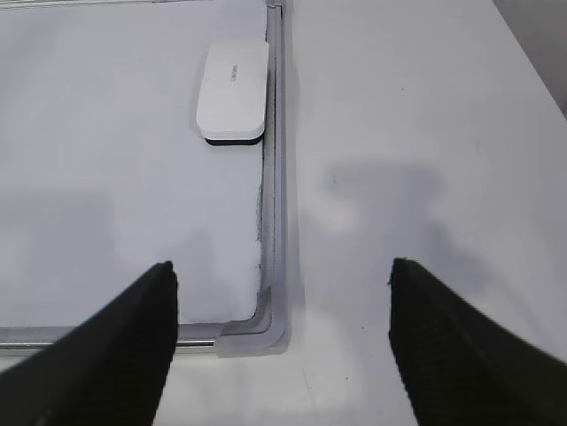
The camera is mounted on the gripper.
I need the actual distance from the blackboard at (106, 177) to pixel (232, 305), not the on-screen one. Reply in plain English.
Measured point to point, the blackboard at (106, 177) and pixel (232, 305) are 16.8 centimeters apart.
Next, the distance between the bench at (399, 106) and the eraser at (235, 90). Reply in plain English.
A straight line from the bench at (399, 106) to the eraser at (235, 90) would be 16.1 centimeters long.
Distance of pixel (88, 275) from camera < 14 centimeters?
no
In this photo, does the eraser at (235, 90) lie less than 20 centimeters from the point the shot was taken from?
no
How far back from the lens is pixel (232, 305)? Reply in plain English.
Measured from the camera, pixel (232, 305) is 30.7 centimeters away.
In this image, is the bench at (399, 106) over 60 centimeters away from the camera?
no
